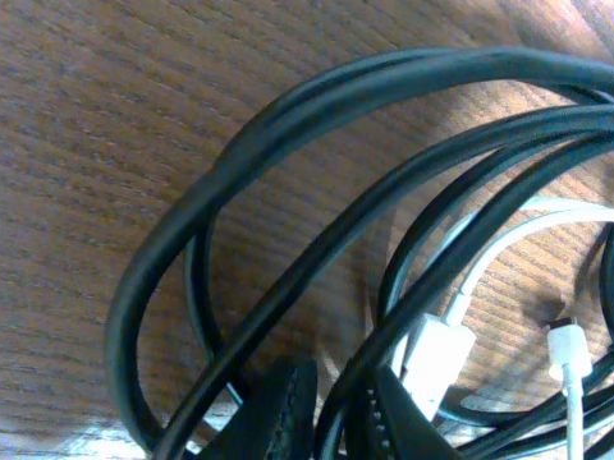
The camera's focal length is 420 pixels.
Input: The spot at pixel 463,187 and the spot at pixel 58,31: which is further from the camera?
Output: the spot at pixel 463,187
Input: Find the depth of the spot at pixel 152,406. I need it in centimeters. Roughly is fine. Don't use digits.
Output: nine centimetres
Input: Less than 4 centimetres from the camera: is that where the spot at pixel 261,226 is? Write 1 for yes and 0 for no.
Output: 0
Input: Find the distance between the spot at pixel 392,268 and the camera. I need it in centimeters. Roughly is fine. Don't use digits.
Output: ten centimetres
Input: Where along the depth axis is the spot at pixel 553,226, counting from the camera? I need it in centimeters. Roughly is fine. Don't use digits.
Output: twelve centimetres
